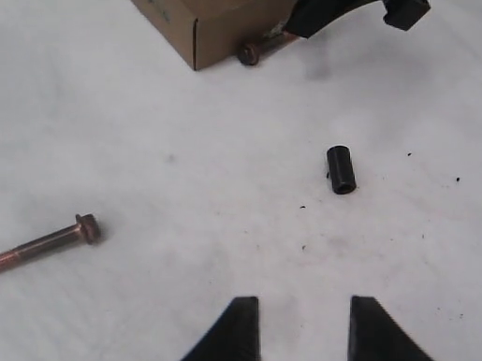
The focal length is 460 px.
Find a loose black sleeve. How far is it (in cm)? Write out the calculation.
Pixel: (342, 168)
Endpoints: (336, 146), (345, 193)
Apparent span = √((345 - 336)² + (193 - 146)²) = 48 px
Real span ≈ 3.7 cm
Distance from the camera = focal length · real span / apparent span = 460 · 3.7 / 48 = 35.5 cm
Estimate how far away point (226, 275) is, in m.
0.300
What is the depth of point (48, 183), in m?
0.305
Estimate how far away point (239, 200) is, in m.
0.328
